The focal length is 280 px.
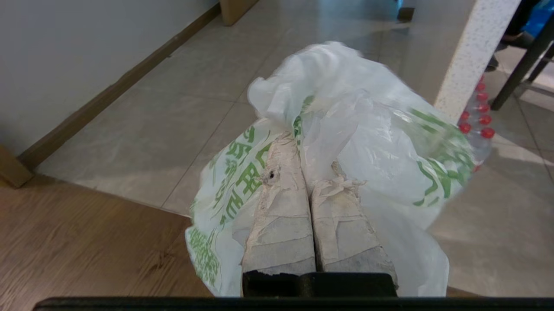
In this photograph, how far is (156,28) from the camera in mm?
1560

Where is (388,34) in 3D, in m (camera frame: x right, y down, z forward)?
(0.693, -0.774, 1.737)

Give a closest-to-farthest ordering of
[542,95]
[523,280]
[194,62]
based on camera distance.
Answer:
1. [523,280]
2. [542,95]
3. [194,62]

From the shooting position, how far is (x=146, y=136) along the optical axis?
3.843 ft

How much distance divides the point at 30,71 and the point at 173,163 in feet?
2.023

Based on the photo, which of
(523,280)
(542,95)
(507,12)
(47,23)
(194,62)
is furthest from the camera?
(194,62)

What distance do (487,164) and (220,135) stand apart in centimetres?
99.9

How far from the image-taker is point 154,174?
1.021m

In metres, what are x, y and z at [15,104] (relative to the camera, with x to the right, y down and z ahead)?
(-0.938, -0.191, 0.989)

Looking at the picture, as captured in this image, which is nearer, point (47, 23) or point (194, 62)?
point (47, 23)

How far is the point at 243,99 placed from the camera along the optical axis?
131.2cm

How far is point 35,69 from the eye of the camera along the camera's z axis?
1028mm

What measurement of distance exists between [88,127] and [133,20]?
592 mm

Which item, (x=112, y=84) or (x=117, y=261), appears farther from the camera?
(x=112, y=84)

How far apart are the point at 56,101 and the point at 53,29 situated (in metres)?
0.276

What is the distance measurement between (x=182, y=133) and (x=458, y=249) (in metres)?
1.054

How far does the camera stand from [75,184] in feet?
3.310

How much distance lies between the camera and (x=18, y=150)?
1.024m

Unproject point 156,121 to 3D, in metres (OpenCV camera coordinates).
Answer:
(-0.542, -0.162, 1.239)

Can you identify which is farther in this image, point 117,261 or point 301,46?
point 301,46

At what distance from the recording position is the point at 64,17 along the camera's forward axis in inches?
42.82

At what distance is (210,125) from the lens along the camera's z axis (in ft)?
3.946

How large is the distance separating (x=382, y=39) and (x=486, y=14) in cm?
155.3
